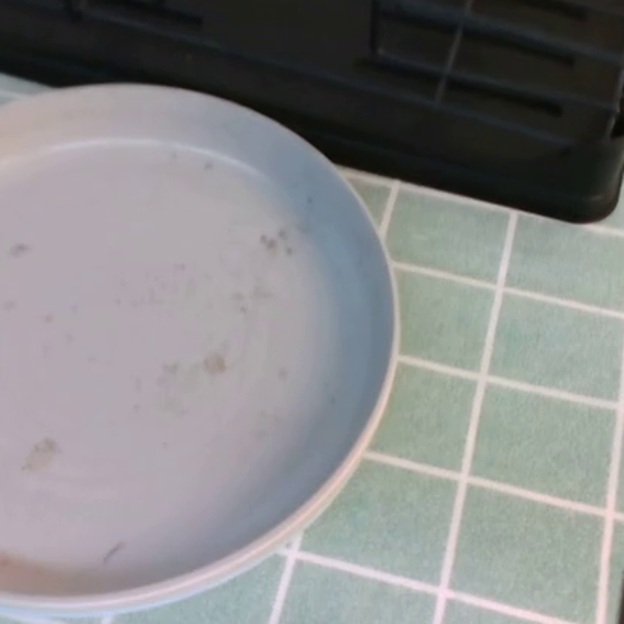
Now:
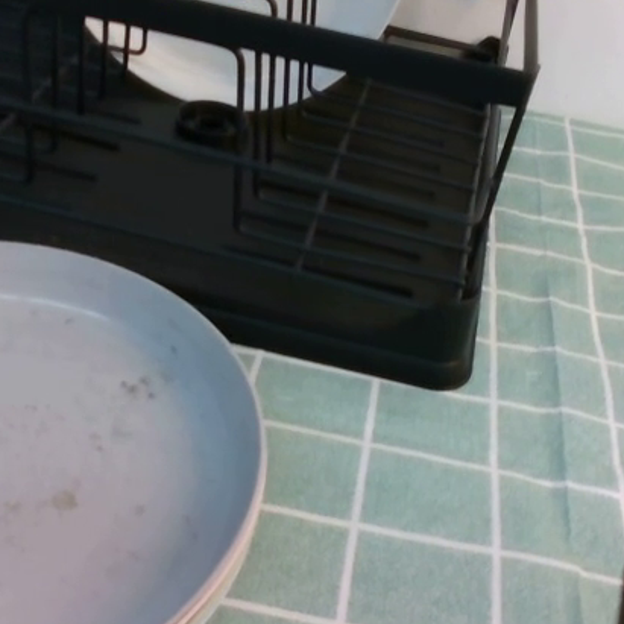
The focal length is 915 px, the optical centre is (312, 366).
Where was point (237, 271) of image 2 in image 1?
[373, 100]
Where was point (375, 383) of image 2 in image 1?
[513, 216]
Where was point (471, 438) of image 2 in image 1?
[609, 279]
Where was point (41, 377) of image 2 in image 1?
[186, 230]
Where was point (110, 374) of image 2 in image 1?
[249, 226]
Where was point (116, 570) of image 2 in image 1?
[263, 431]
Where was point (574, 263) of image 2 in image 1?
out of view
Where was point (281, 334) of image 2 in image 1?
[418, 167]
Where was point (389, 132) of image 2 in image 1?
out of view
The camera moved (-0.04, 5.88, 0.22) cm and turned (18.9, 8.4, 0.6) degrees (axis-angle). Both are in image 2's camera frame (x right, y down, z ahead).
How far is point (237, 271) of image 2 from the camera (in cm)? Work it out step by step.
Same point in image 1: (373, 100)
Lens distortion: small
Without the rotation = (373, 100) rotated by (-18.9, -8.4, -0.6) degrees = (237, 409)
Parallax in y = 409 - 271 = 138 px
Pixels from centre = 409 - 366 = 43 px
Depth = (focal length · move down - pixels from centre · move ahead) / parallax = (915 · 5.88 - 43 · 0.22) / 138 = (5380.2 - 9.46) / 138 = 5370.74 / 138 = 38.9 cm
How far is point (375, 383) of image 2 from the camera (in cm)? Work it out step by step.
Same point in image 1: (513, 216)
Lens distortion: small
Without the rotation = (513, 216) rotated by (-18.9, -8.4, -0.6) degrees = (375, 520)
Parallax in y = 520 - 383 = 137 px
Pixels from centre = 520 - 366 = 154 px
Depth = (focal length · move down - pixels from centre · move ahead) / parallax = (915 · 5.88 - 154 · 0.22) / 137 = (5380.2 - 33.88) / 137 = 5346.32 / 137 = 39.0 cm
